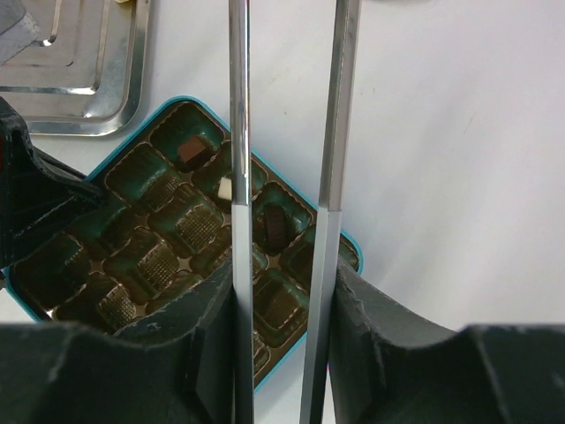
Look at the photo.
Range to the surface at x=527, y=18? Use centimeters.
about 34.3cm
